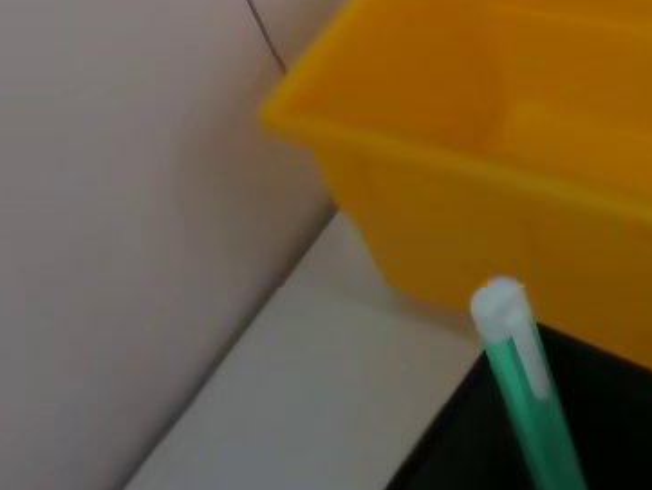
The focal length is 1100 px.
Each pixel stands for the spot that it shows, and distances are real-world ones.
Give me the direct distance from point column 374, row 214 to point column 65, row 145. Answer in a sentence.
The estimated distance from point column 65, row 145 to point column 374, row 214 is 10.7 centimetres.
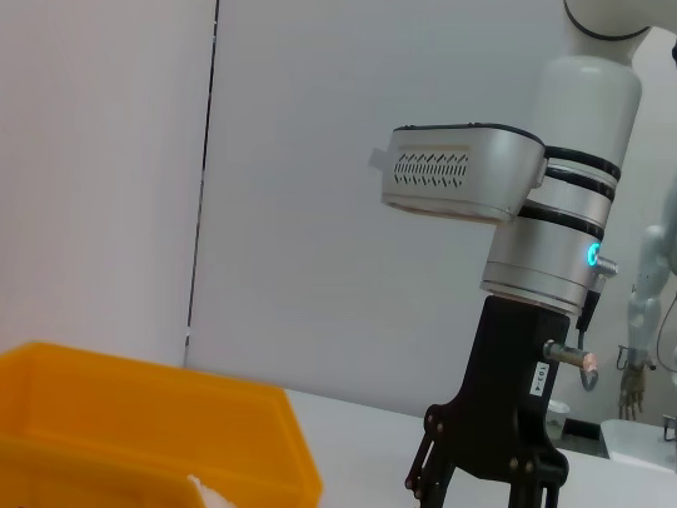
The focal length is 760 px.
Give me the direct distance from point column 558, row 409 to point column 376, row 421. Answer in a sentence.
The estimated distance from point column 376, row 421 to point column 558, row 409 is 215.1 centimetres.
